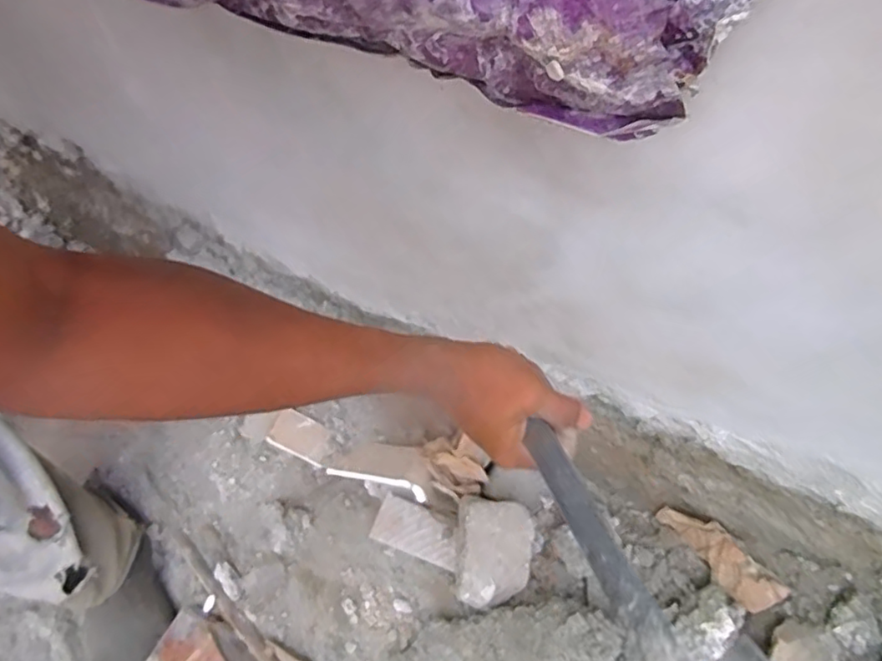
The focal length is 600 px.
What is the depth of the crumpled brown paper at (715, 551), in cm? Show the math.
Endpoints: (664, 506), (773, 606)
Real size ~ 16.4 cm
Size in the image = sqrt((773 - 664)**2 + (606 - 506)**2) = 148 px
Depth = focal length * real size / size in the image = 600 * 16.4 / 148 = 66.5 cm
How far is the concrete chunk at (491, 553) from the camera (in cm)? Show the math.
Endpoints: (480, 497), (480, 609)
Real size ~ 13.0 cm
Size in the image = 609 - 497 = 112 px
Depth = focal length * real size / size in the image = 600 * 13.0 / 112 = 69.6 cm
